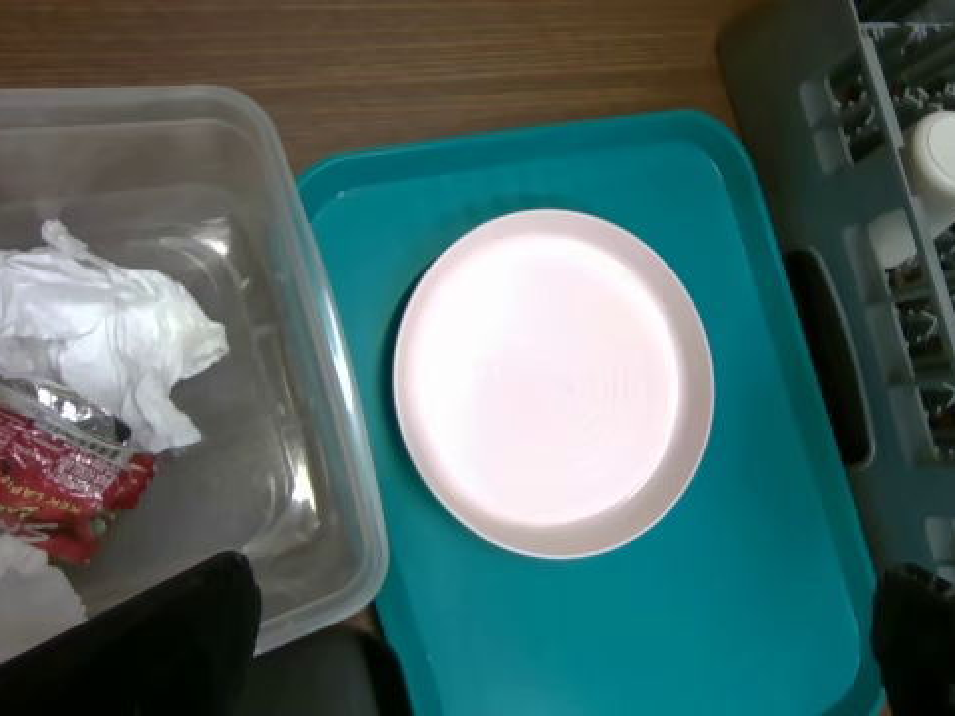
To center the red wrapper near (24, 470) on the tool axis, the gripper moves 7.6 inches left and 2.5 inches down.
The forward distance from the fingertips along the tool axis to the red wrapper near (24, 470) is 4.6 inches.
